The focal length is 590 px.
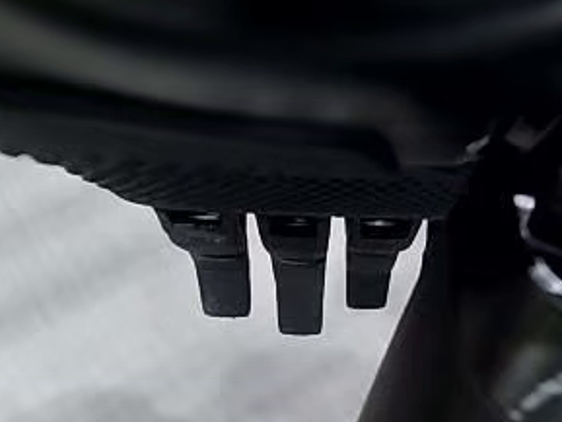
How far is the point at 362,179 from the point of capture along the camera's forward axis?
7.9cm

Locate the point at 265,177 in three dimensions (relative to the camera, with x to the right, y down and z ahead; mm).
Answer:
(-2, -4, 80)

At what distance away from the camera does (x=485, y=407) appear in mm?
76

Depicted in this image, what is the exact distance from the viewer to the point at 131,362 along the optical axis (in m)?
0.544

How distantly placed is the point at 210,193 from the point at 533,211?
0.044 meters

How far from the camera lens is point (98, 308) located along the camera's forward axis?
22.01 inches

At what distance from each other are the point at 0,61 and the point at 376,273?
103 millimetres

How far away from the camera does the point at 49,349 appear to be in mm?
549

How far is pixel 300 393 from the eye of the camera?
1.741 feet

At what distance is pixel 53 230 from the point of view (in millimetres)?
580

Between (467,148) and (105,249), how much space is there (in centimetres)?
53.9

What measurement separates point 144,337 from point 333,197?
498 mm

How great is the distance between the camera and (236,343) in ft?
1.796

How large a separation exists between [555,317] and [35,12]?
0.064 meters

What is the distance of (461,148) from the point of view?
0.068m

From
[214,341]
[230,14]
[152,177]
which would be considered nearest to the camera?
[230,14]

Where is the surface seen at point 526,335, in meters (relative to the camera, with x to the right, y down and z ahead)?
(0.032, 0.016, 0.072)

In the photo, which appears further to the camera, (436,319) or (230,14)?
(436,319)

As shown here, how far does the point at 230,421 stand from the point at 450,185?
0.495 meters

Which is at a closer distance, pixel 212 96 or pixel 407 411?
pixel 212 96

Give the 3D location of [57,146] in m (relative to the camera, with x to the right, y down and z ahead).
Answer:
(-0.025, -0.007, 0.075)

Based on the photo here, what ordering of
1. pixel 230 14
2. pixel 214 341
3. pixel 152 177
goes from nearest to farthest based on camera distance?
pixel 230 14, pixel 152 177, pixel 214 341

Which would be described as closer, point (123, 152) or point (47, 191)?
point (123, 152)
